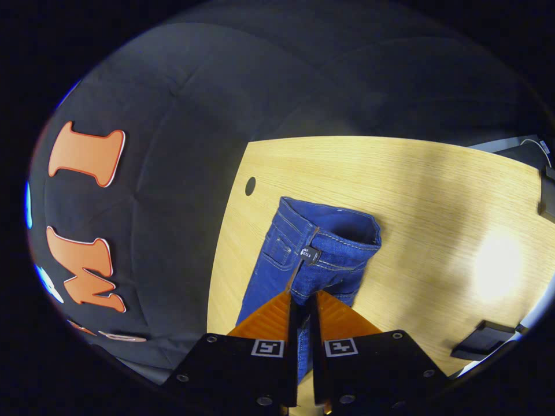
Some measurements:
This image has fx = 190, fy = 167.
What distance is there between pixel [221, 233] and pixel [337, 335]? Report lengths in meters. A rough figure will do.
0.59 meters
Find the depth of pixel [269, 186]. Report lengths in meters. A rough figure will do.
0.42 meters
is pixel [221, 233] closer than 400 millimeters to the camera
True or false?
False
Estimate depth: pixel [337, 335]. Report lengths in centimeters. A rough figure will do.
7 centimeters
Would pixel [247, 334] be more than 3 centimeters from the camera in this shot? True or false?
True
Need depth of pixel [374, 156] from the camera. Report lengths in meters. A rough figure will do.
0.22 meters
